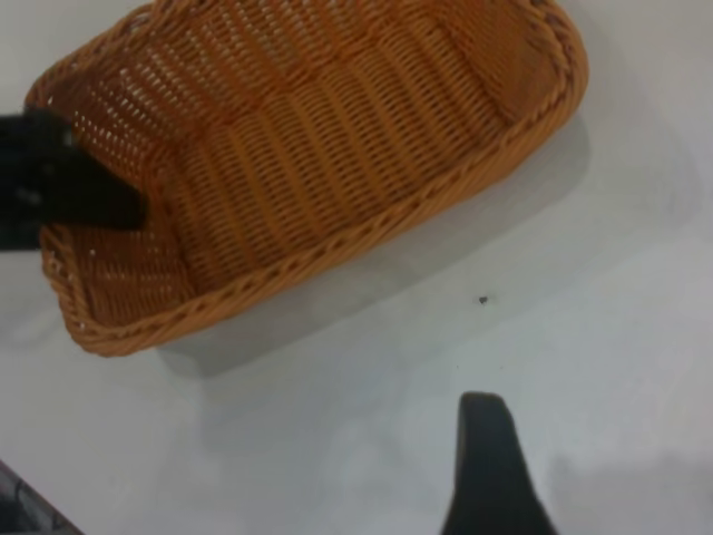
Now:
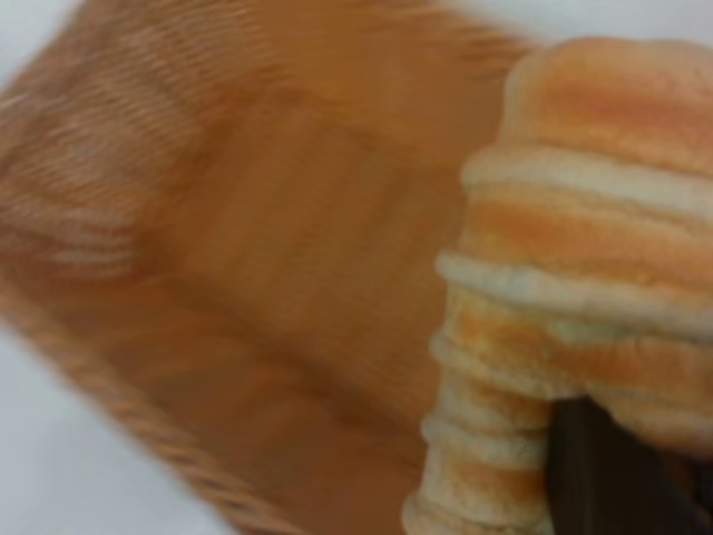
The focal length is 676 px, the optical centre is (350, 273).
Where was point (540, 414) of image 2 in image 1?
moved
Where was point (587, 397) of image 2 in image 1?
moved
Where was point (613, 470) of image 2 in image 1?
on the gripper
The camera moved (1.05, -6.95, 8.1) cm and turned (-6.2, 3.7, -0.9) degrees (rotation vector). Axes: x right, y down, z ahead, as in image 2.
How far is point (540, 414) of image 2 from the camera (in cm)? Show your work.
Match in image 1: it moved, so can't triangulate
Depth by eye ≈ 9.7 cm
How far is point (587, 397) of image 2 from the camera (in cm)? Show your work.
Match in image 1: it moved, so can't triangulate
Depth by eye ≈ 9.4 cm
